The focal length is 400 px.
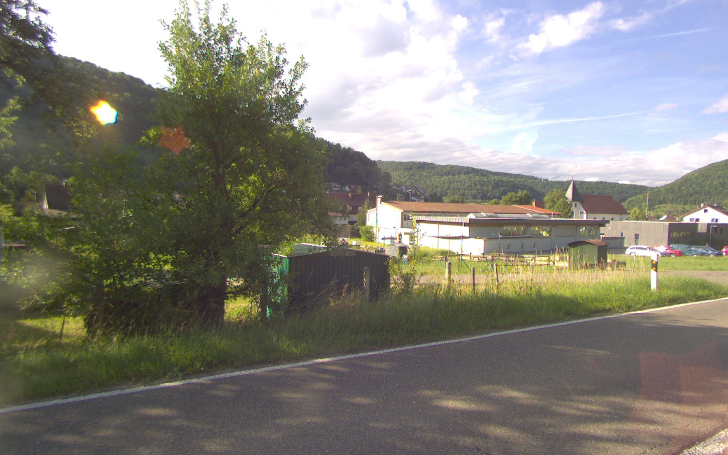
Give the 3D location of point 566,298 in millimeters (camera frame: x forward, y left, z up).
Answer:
(8100, -4052, -1360)

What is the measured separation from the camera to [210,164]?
6427 mm

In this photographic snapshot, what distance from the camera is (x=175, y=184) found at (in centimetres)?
578

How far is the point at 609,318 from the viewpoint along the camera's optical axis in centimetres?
706

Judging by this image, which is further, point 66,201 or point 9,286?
point 9,286

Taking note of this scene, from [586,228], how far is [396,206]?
33498 mm

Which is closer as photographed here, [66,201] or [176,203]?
[66,201]

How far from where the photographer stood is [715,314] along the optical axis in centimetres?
764

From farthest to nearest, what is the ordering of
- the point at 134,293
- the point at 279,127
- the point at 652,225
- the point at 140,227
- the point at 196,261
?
the point at 652,225
the point at 134,293
the point at 279,127
the point at 196,261
the point at 140,227

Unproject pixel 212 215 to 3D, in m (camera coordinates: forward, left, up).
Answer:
(6.04, 2.29, 0.18)

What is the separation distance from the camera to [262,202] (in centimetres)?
697

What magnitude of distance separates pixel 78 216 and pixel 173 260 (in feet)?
6.09

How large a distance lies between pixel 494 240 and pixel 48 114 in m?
55.4

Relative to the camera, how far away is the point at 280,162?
675cm

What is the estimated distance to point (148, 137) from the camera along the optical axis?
6377mm

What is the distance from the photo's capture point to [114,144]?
5.91m

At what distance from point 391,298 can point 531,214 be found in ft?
232

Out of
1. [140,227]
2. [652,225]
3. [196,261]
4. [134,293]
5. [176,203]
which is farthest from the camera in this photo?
[652,225]

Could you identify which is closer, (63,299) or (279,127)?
(279,127)

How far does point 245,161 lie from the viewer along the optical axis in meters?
6.86

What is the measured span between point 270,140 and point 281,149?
1.41ft

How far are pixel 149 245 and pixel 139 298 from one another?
5.10 feet

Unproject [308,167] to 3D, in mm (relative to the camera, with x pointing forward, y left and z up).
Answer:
(7656, 1050, 1099)
